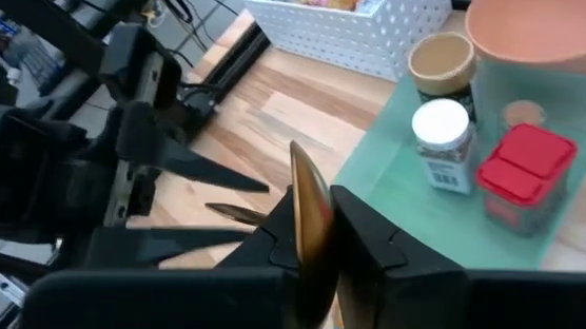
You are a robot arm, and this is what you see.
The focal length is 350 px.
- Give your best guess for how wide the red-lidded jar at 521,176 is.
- around 6.7 cm
